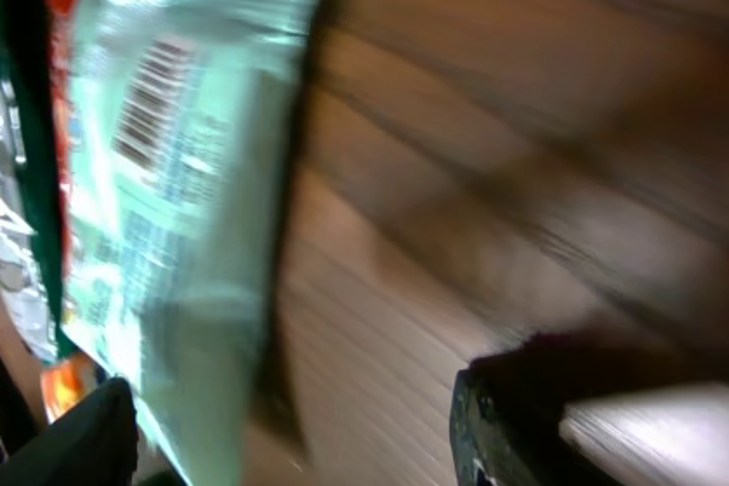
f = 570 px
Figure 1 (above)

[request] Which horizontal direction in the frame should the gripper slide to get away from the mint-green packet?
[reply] right
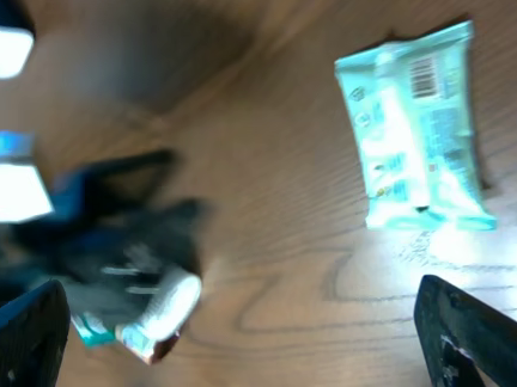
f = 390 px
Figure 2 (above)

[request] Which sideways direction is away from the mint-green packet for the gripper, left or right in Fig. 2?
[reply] left
